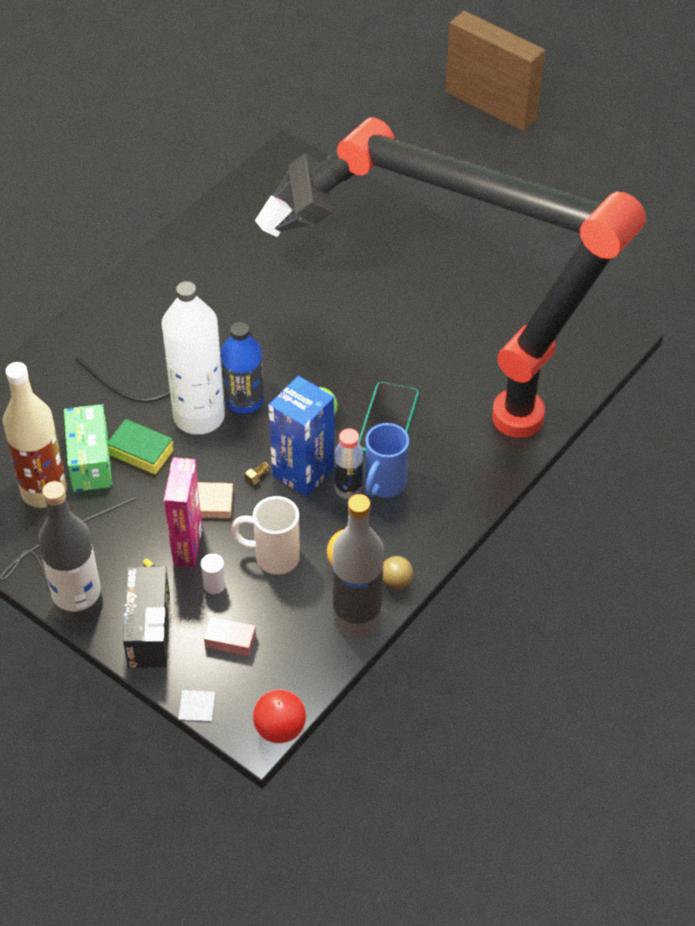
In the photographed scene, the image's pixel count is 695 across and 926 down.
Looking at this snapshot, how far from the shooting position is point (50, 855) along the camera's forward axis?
3205 millimetres

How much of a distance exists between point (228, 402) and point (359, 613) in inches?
20.28

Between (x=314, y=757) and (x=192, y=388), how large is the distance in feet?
3.03

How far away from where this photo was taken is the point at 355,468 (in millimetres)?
2721

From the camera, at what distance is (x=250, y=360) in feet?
9.17

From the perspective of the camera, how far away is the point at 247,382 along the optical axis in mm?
2829

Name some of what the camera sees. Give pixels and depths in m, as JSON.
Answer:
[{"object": "sponge", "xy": [140, 446], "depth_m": 2.806}, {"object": "box", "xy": [302, 435], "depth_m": 2.660}]

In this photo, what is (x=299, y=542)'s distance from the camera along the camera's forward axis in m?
2.67

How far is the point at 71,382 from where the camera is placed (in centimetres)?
293.2

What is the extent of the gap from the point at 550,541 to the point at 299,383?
113.5cm

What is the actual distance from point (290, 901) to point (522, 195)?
141.8 cm

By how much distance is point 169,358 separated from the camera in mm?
2735

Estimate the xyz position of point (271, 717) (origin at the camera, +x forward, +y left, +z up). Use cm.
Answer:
(245.6, 11.1, -37.1)

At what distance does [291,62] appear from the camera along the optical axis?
15.186ft

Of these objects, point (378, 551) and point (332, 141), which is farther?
point (332, 141)

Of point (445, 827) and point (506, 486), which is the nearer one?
point (506, 486)

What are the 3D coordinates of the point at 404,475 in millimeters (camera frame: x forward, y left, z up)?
(2766, -94, -20)

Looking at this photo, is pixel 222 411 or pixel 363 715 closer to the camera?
pixel 222 411
